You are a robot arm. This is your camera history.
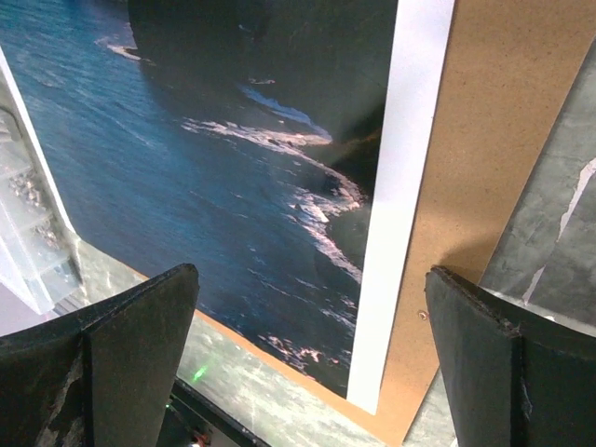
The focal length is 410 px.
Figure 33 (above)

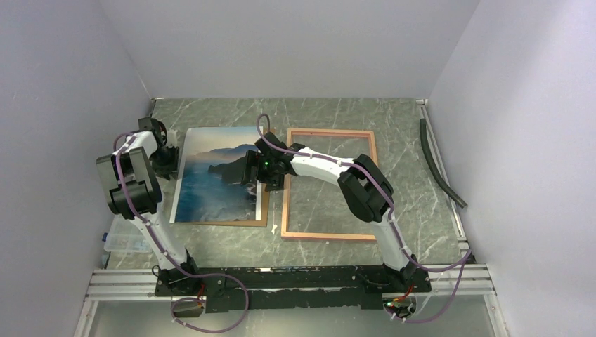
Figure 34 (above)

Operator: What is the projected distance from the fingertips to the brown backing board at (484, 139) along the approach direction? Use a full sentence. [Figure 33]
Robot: The remaining forward travel before the fingers are even with the brown backing board at (484, 139) is 1.3 cm.
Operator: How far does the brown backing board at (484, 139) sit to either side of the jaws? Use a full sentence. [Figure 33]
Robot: Seen from the wrist camera, the brown backing board at (484, 139) is offset from the fingertips by 5.2 cm to the right.
